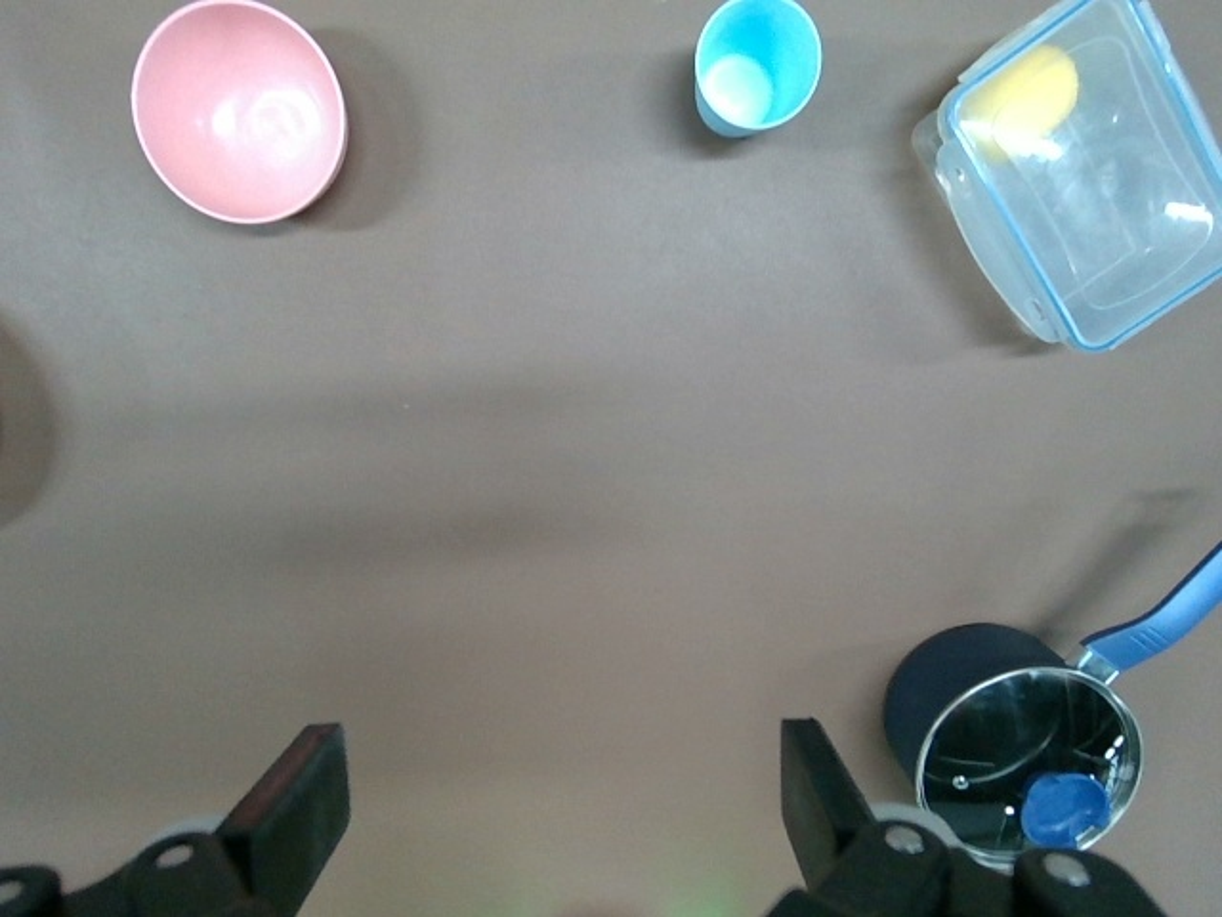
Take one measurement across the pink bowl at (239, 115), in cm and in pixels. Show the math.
Real size ≈ 13.5 cm
Edge pixels: (134, 111), (344, 111)
Size in the image = 344 − 134 = 210 px
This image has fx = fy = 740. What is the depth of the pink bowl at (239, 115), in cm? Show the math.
Distance = focal length × real size ÷ size in the image = 740 × 13.5 ÷ 210 = 47.6 cm
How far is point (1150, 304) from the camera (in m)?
0.519
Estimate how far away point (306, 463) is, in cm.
58.3
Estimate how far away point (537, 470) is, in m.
0.585
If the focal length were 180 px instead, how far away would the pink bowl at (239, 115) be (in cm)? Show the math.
Distance = focal length × real size ÷ size in the image = 180 × 13.5 ÷ 210 = 11.6 cm
